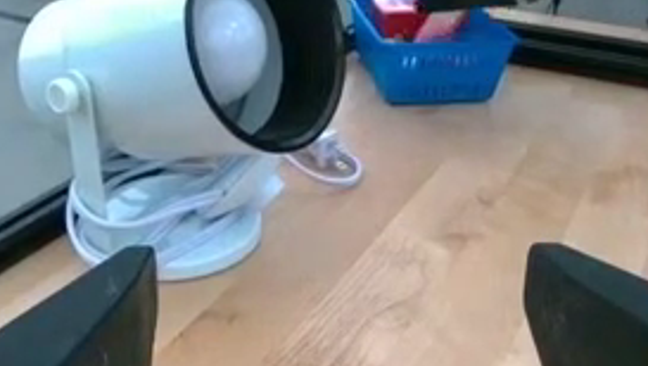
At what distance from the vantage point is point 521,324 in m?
0.394

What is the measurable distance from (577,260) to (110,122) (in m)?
0.293

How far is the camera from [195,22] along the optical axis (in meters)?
0.336

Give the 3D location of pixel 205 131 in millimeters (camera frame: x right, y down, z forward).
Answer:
(-53, -23, 337)

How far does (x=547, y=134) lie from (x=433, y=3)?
0.432 feet

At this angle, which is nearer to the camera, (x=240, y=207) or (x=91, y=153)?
(x=91, y=153)

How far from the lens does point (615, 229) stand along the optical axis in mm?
478

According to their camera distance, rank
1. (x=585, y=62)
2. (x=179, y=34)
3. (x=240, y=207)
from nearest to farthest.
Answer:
(x=179, y=34) < (x=240, y=207) < (x=585, y=62)

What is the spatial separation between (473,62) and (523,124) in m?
0.062

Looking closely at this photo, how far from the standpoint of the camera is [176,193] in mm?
410

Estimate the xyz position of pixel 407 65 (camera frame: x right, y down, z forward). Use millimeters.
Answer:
(64, -94, 612)

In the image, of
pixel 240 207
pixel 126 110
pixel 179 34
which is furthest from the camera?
pixel 240 207

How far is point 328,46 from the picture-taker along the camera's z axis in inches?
15.48

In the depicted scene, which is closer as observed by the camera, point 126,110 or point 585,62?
point 126,110

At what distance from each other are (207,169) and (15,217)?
115 millimetres

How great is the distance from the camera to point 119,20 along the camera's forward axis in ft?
1.094

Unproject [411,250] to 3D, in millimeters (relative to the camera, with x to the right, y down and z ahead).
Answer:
(49, 38, 449)

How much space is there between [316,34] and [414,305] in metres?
0.148

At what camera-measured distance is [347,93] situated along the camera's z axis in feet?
2.159

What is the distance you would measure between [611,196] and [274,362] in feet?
0.878

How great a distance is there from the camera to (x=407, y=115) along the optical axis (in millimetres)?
619

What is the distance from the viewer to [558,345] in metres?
0.099

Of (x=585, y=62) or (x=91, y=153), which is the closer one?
(x=91, y=153)
